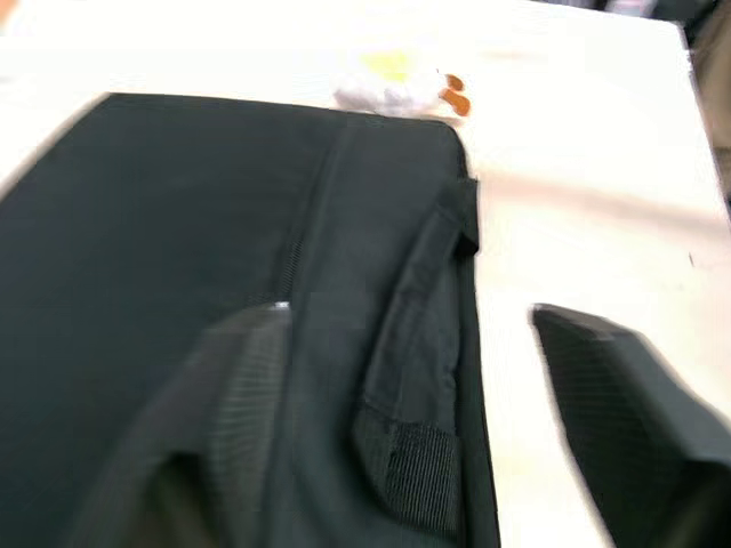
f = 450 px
Report the depth value at the spot at pixel column 311, row 284. Answer in inches.
approximately 9.0 inches
How far away from the viewer does the spot at pixel column 315, row 331 sit in inches?
approximately 8.5 inches
Work out how far the spot at pixel column 447, row 199 is from the camera's viewpoint. Answer in inches.
approximately 11.0 inches
Range to the spot at pixel column 328, row 532 in inches?
approximately 6.6 inches
Depth check: is the spot at pixel column 207, row 362 in front of the spot at pixel column 482, row 315 from the camera's point of view? (Y/N)
Y
What is the depth value of the spot at pixel column 266, row 437 in inches?
approximately 3.2 inches
Based on this photo, what's the distance between the spot at pixel column 482, row 315 and the spot at pixel column 266, row 437 in inches?
approximately 6.7 inches
